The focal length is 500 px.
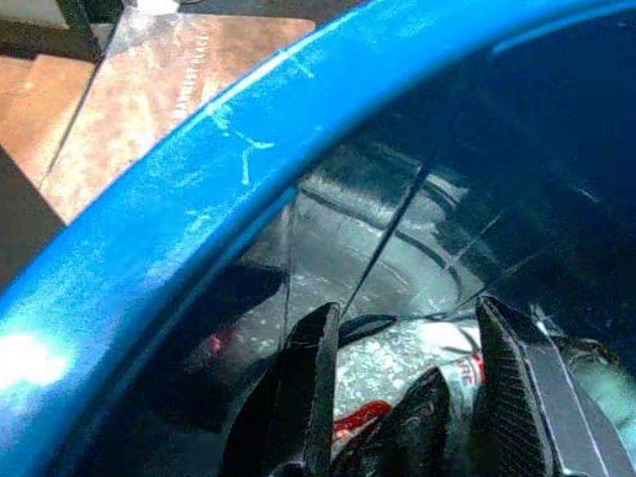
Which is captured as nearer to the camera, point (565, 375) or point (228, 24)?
point (565, 375)

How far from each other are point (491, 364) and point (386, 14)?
6.5 cm

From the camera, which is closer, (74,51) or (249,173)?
(249,173)

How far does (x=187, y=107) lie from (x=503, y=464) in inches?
33.47

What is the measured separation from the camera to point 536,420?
0.228ft

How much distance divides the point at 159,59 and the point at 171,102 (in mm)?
120

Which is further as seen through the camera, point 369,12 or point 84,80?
point 84,80

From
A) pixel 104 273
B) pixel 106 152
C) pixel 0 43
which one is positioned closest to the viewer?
pixel 104 273

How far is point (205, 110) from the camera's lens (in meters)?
0.07

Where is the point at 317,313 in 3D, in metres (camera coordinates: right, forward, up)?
(0.000, 0.108, -0.016)

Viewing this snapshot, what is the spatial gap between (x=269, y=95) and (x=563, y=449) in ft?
0.21

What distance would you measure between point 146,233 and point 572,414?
0.212 ft

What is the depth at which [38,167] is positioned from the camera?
31.39 inches

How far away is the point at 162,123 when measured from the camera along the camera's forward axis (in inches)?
32.89

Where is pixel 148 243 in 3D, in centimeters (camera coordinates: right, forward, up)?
(-2.3, 6.9, -0.1)

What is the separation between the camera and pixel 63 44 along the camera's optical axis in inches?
36.54

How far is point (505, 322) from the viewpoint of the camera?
94 mm

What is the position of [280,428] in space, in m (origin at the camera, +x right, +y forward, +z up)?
(-0.005, 0.072, -0.027)

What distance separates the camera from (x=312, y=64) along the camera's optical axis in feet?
0.25

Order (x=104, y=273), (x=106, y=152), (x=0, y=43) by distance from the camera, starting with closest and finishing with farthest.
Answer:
(x=104, y=273), (x=106, y=152), (x=0, y=43)

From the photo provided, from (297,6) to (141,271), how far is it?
3.429 feet

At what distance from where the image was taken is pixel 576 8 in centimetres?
8.5

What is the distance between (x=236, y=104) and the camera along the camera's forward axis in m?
0.07
